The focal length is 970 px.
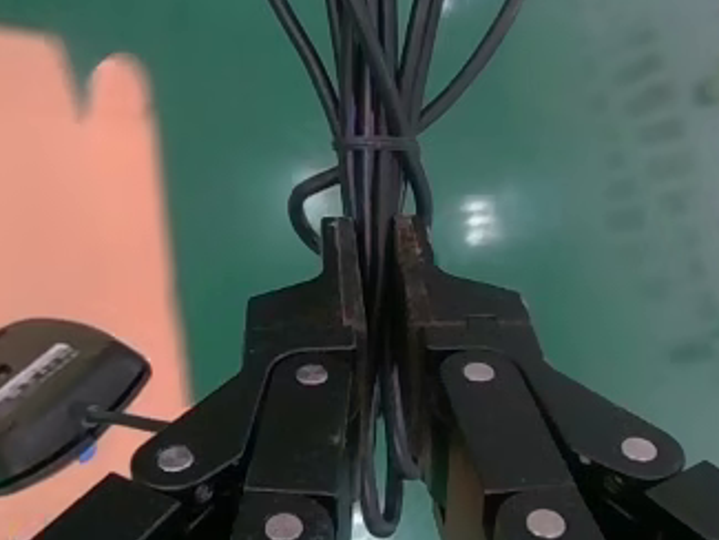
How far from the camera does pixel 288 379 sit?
11.6 centimetres

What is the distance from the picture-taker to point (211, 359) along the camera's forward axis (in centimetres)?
61.8

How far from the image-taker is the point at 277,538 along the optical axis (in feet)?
0.293

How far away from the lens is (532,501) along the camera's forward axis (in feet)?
0.306

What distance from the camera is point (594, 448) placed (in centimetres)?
10.3

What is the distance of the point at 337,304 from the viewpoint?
0.439 feet

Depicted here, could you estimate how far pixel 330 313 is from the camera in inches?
5.17

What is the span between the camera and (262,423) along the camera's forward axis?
107 millimetres
